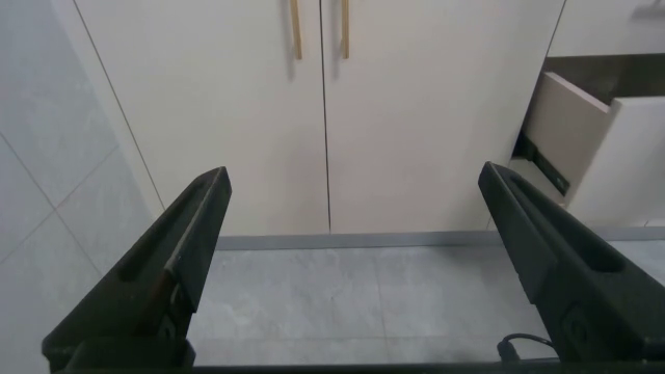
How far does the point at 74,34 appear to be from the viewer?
0.606 metres

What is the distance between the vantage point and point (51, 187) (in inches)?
22.39

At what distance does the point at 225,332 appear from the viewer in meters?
0.835

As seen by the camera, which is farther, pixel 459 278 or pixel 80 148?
pixel 459 278

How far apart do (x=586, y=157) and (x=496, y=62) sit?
0.229m

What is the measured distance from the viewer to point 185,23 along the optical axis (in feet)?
1.941

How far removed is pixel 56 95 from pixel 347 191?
0.596 m

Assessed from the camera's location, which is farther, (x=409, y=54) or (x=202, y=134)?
(x=202, y=134)

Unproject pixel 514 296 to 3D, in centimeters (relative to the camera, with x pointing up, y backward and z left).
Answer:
(-27.3, -88.1, -47.8)

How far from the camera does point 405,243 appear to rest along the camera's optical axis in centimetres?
102.5

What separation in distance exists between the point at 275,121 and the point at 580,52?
0.593m

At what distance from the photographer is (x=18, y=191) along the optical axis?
0.509 metres

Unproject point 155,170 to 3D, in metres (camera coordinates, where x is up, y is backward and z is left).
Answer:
(0.049, -0.794, 0.413)

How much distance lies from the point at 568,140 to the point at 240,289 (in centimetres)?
83.3

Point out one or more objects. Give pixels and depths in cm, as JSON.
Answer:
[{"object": "cabinet doors", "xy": [416, 103], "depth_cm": 68.4}]

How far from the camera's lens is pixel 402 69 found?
2.097ft

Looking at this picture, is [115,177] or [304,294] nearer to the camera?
[115,177]

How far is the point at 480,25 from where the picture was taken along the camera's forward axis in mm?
590
